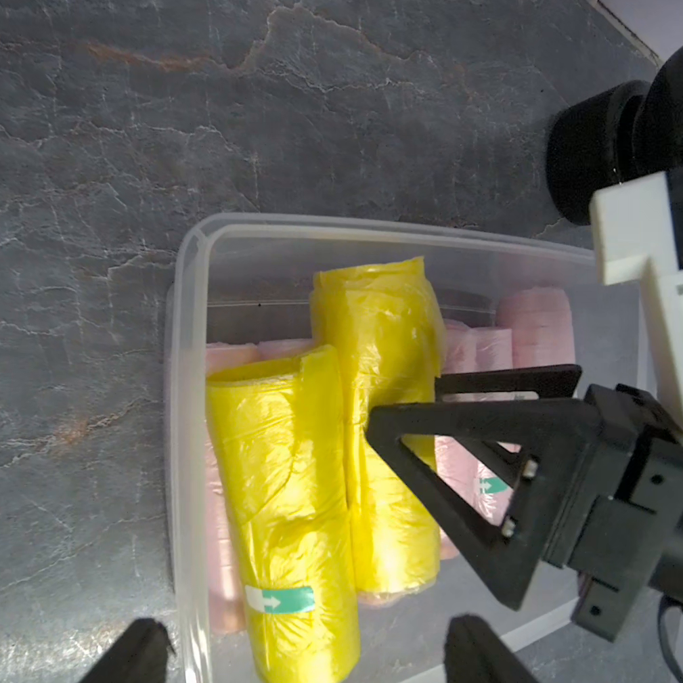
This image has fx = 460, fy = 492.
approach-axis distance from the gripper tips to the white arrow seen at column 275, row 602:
0.06 m
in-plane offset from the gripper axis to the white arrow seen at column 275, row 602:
0.01 m to the left, 0.06 m down
